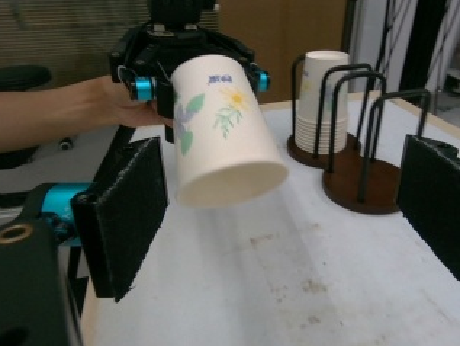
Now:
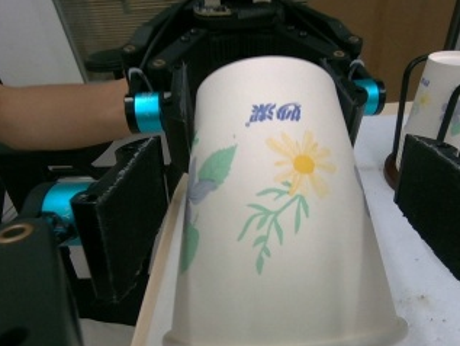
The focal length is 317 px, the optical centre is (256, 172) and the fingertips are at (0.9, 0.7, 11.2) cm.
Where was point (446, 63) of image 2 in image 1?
[317, 58]
